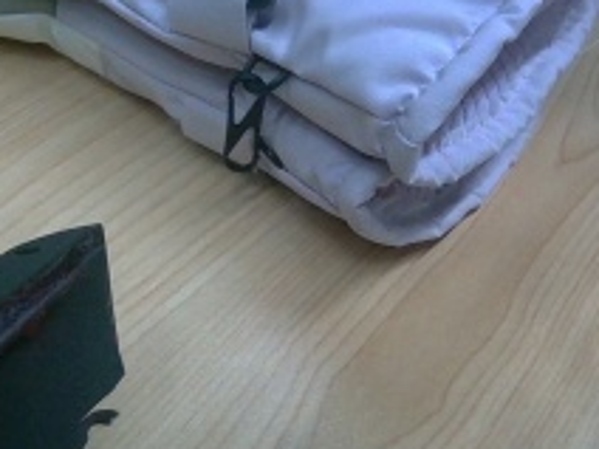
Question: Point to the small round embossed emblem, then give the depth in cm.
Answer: I can't find the small round embossed emblem in this picture.

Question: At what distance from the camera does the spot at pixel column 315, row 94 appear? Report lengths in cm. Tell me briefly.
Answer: 14.9 cm from the camera.

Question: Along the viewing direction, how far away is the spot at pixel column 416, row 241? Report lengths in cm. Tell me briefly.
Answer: Looks like 16.5 cm.

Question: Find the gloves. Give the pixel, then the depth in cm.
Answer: column 317, row 49, 14.4 cm

